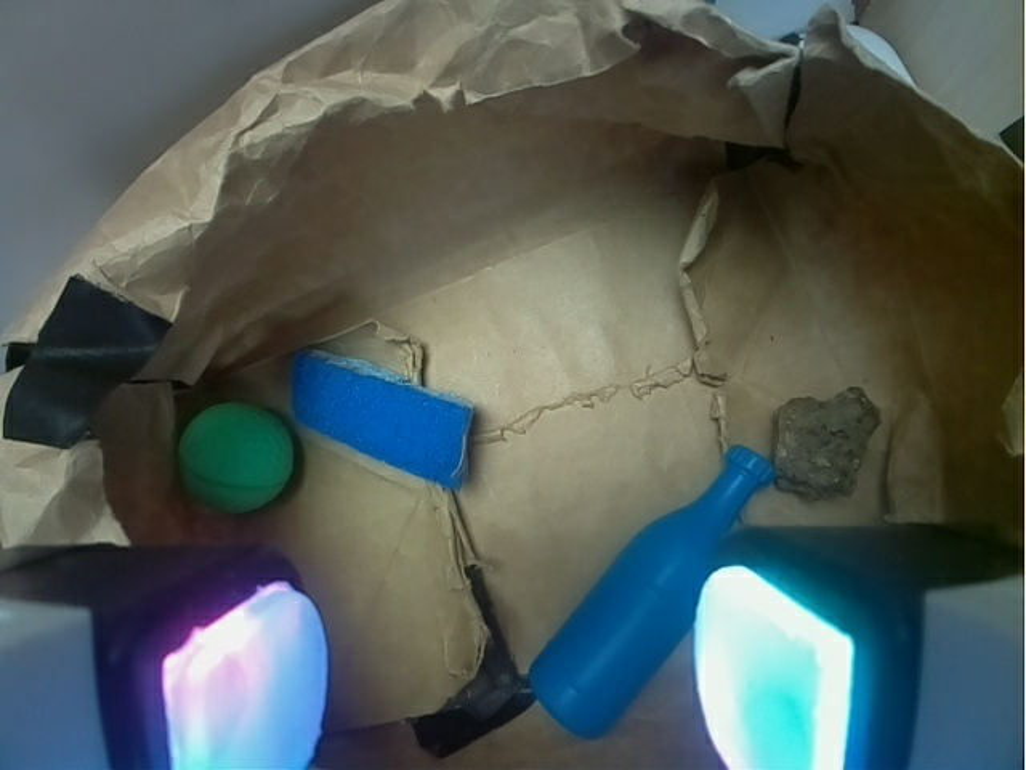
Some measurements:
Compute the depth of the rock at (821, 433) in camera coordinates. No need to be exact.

17 cm

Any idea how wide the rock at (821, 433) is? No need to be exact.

3 cm

